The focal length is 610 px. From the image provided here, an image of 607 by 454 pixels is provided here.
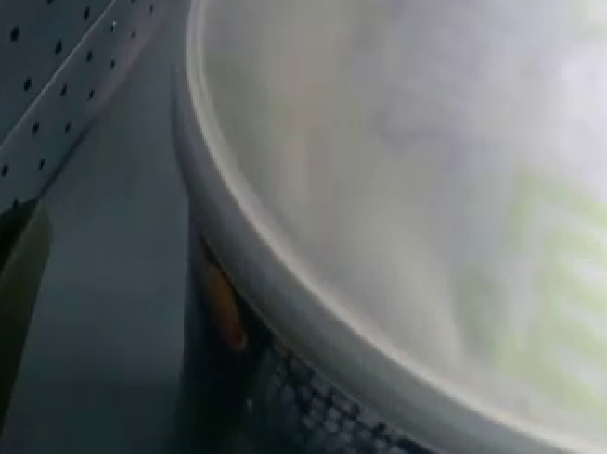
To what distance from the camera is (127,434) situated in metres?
0.228

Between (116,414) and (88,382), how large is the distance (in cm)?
1.8

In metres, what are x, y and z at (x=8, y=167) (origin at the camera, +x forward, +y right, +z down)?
(0.239, -0.121, -0.024)

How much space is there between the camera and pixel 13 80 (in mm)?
220

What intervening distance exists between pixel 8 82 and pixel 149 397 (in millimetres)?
132

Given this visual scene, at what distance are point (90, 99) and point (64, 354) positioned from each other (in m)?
0.133

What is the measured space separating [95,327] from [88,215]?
59 mm

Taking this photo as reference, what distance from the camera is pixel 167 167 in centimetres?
30.5

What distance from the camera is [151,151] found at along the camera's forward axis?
1.015 feet

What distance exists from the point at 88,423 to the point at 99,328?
0.131ft

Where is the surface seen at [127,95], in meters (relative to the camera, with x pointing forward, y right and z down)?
(0.329, -0.097, -0.072)

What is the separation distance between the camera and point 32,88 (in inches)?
9.26

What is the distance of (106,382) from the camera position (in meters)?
0.237

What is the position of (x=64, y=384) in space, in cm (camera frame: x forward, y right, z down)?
(23.3, -9.6, 6.3)

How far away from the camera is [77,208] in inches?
11.06

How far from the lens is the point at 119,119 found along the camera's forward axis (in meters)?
0.318

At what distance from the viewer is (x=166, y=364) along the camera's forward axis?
0.246 meters

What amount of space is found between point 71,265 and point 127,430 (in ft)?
0.260
